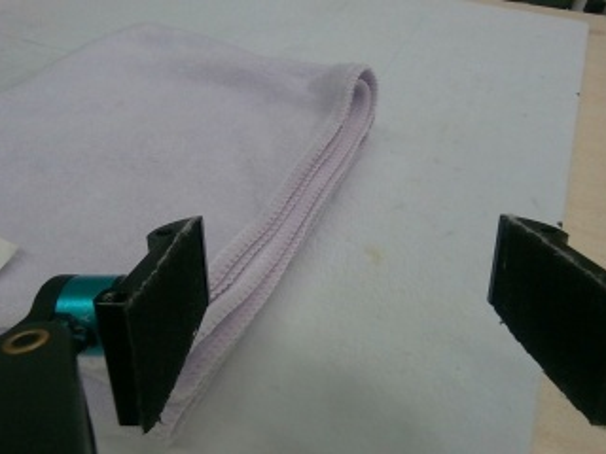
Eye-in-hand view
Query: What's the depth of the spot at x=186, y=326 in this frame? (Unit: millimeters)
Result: Approximately 87 mm.
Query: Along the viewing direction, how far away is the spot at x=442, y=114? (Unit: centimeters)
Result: Approximately 24.8 cm.
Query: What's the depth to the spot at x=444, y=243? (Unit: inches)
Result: Approximately 7.2 in.
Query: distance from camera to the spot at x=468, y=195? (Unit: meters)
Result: Approximately 0.202 m.
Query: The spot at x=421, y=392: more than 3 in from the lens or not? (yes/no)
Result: Yes.
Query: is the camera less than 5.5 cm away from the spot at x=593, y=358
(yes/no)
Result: No.
